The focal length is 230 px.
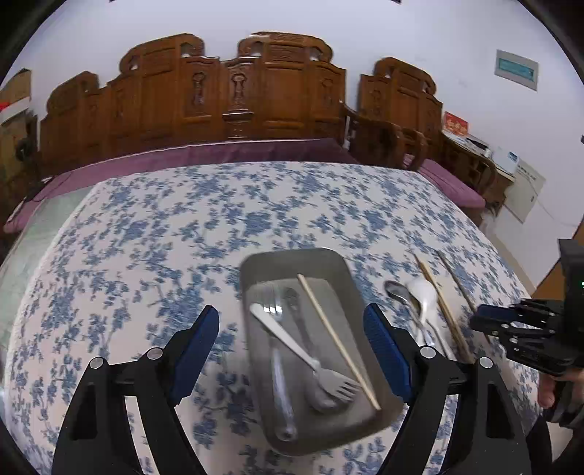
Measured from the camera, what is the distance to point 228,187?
45.6 centimetres

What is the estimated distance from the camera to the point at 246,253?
0.322 meters

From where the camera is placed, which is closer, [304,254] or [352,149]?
[304,254]

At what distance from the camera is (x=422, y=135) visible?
694mm

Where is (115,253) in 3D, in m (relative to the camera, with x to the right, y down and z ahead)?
(-0.294, 0.008, 0.289)

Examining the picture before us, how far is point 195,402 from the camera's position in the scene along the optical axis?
0.168m

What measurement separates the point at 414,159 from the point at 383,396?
871 mm

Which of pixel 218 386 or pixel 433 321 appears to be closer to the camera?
pixel 218 386

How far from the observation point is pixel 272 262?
10.39 inches

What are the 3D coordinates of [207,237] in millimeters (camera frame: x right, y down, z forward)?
(-135, -18, 340)

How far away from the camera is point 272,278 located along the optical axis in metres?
0.281

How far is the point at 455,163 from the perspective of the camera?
113.3cm

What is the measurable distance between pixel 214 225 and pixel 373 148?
779 mm

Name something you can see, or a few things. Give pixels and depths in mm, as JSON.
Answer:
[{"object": "metal tray", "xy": [252, 270], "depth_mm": 259}]

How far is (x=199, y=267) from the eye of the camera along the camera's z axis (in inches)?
11.58

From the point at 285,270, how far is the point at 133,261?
0.771 feet

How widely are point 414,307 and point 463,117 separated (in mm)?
1847

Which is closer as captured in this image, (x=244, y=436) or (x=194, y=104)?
(x=244, y=436)
